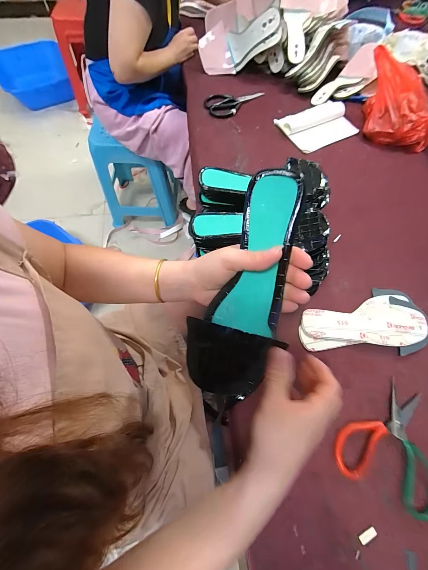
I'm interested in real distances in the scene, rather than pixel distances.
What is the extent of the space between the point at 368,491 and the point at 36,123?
2.605 m

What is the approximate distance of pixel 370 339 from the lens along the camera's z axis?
44.7 cm

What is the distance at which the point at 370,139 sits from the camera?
2.374 feet

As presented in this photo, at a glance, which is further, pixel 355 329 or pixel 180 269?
pixel 355 329

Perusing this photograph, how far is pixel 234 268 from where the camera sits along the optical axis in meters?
0.263

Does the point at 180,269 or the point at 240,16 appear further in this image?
the point at 240,16

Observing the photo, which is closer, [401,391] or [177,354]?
[401,391]

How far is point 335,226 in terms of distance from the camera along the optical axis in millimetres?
591

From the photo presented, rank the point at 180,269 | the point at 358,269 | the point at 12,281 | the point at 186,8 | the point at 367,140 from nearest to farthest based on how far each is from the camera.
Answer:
the point at 12,281, the point at 180,269, the point at 358,269, the point at 367,140, the point at 186,8

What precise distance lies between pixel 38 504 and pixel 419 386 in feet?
1.791

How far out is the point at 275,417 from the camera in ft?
0.727

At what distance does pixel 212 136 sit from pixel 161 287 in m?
0.599

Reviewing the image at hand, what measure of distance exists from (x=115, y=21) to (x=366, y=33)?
2.517ft

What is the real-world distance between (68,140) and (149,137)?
45.94 inches

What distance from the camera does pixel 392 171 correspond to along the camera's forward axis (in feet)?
2.227

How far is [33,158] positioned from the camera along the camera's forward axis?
1.811 metres

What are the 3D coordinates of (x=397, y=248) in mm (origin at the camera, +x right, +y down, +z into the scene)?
(423, -80, 567)

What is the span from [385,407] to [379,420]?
0.083 ft

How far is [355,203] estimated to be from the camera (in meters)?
0.628

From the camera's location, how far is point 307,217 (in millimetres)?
464

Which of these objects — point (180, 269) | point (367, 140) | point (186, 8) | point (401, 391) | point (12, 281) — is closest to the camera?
point (12, 281)

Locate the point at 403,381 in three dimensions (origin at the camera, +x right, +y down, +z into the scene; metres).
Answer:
(0.336, 0.174, 0.422)

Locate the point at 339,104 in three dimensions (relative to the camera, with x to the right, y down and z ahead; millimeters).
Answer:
(369, -526, 753)
